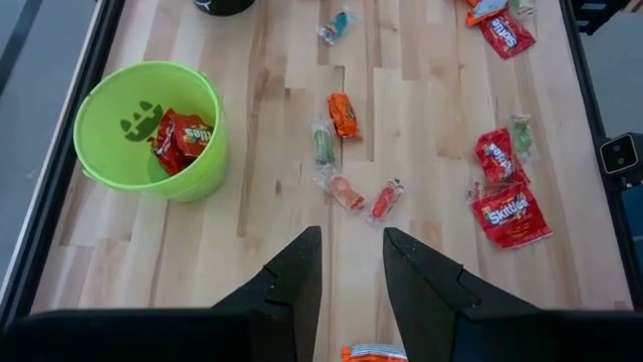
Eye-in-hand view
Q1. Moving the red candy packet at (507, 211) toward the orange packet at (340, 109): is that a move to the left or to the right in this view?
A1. left

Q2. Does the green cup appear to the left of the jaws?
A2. yep

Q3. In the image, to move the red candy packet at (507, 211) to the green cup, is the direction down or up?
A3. up

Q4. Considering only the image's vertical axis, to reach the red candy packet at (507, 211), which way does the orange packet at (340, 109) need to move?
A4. down

